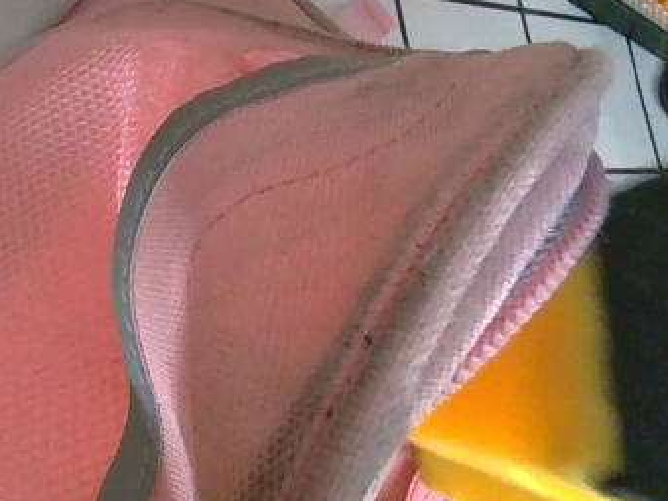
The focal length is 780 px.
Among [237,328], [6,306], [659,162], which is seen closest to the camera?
[237,328]

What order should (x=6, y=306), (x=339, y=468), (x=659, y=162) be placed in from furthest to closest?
(x=659, y=162) → (x=6, y=306) → (x=339, y=468)

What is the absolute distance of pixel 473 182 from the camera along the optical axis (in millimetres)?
78

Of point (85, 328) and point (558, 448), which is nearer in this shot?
point (558, 448)

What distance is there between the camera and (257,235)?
97 millimetres

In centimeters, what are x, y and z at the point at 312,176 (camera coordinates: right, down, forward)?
(-0.3, -0.9, 9.7)

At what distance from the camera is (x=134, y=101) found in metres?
0.20

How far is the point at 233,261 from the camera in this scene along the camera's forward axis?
9.8 centimetres

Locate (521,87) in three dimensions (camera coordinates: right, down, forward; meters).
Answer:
(0.019, -0.017, 0.087)

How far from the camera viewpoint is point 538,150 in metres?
0.08

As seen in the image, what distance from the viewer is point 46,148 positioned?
194 millimetres

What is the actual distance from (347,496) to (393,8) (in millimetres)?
383

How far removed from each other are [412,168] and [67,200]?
133 mm

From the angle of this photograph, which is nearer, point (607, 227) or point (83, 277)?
point (607, 227)

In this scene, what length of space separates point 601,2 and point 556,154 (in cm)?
48.2

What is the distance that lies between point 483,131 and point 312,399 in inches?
1.29

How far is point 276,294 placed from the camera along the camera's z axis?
86 mm

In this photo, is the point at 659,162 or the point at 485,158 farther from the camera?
the point at 659,162

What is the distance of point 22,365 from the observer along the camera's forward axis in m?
0.18

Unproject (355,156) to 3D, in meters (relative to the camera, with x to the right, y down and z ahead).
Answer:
(0.002, -0.011, 0.093)

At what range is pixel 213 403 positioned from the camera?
85mm
